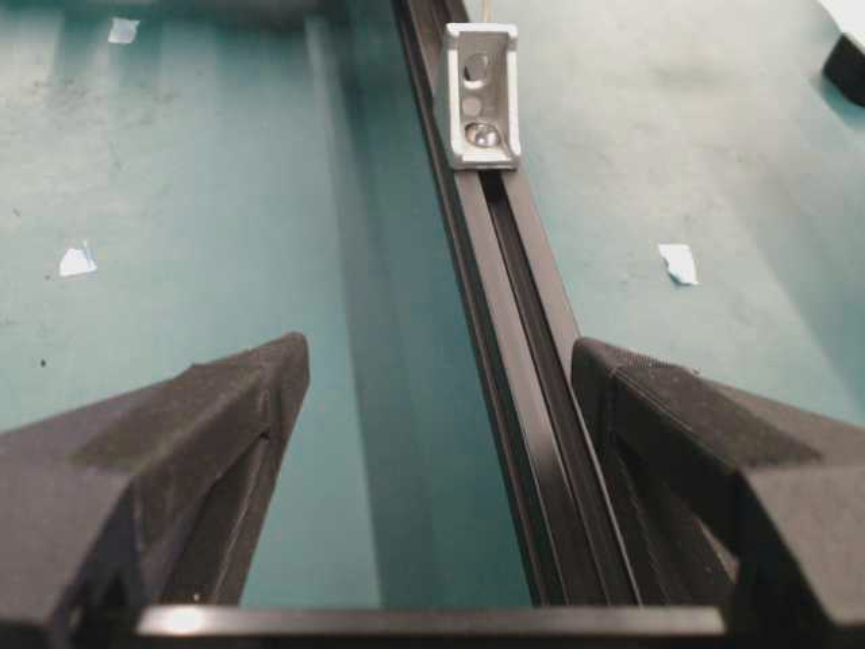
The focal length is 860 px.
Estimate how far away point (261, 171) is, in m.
0.276
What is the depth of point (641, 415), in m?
0.122
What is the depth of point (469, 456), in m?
0.211
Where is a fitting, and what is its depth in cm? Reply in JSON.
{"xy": [483, 95], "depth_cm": 23.7}
